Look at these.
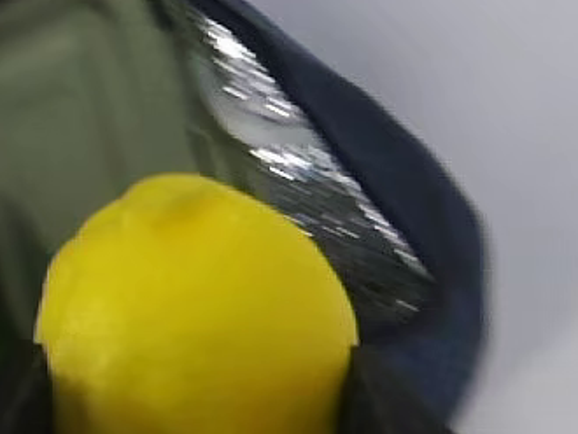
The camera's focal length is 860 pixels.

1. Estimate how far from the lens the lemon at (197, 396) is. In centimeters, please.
~10.1 cm
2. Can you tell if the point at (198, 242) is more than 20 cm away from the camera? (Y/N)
N
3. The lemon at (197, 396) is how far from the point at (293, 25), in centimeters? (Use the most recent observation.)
~26.2 cm
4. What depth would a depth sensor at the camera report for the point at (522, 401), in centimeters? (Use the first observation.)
~30.6 cm
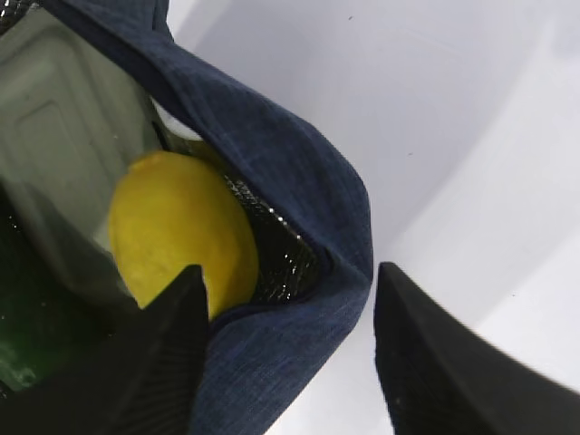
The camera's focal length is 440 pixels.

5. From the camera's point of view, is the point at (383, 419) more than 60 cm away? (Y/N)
N
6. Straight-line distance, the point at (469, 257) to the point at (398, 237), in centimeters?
~3.9 cm
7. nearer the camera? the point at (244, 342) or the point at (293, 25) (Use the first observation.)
the point at (244, 342)
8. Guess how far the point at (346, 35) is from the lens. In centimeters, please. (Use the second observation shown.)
~25.2 cm
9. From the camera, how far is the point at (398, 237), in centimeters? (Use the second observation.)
~25.4 cm
